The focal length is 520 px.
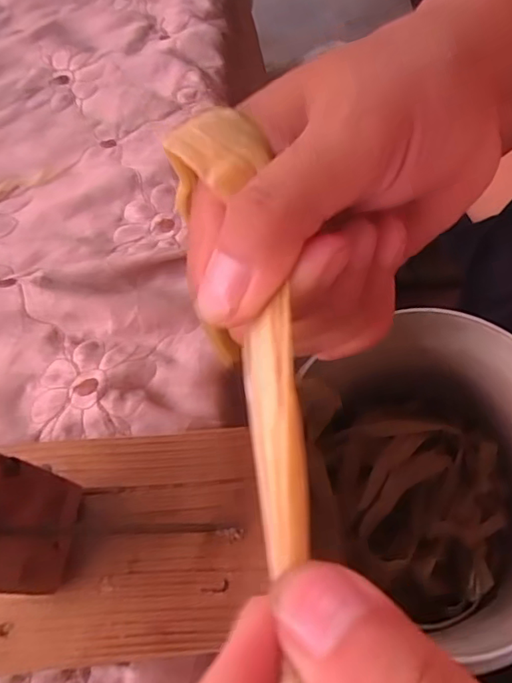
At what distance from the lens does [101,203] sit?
37.8 centimetres

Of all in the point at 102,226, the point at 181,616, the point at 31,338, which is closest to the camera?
the point at 181,616

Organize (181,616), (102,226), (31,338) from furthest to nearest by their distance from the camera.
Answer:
(102,226)
(31,338)
(181,616)

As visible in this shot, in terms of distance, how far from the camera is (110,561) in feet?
0.817

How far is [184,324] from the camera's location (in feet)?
1.080

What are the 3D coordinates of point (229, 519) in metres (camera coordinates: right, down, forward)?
(-0.008, 0.074, 0.250)

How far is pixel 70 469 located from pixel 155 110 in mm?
278

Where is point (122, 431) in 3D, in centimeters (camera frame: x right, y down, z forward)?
(-6.5, 4.2, 30.1)

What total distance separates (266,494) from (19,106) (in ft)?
1.408

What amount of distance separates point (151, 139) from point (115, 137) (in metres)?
0.029

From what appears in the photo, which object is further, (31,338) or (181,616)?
(31,338)

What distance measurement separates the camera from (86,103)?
1.406 ft

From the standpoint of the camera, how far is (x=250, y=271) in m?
0.125

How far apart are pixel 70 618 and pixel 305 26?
111.8 cm

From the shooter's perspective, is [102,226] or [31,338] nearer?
[31,338]

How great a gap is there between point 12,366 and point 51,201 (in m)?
0.122

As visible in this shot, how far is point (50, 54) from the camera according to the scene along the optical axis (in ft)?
1.482

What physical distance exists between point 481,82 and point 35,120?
1.257 ft

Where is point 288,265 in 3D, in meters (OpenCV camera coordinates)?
(0.009, -0.020, 0.125)

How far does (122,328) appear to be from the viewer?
0.331 meters

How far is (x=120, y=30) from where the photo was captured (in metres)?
0.463

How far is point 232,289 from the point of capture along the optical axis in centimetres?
12.6
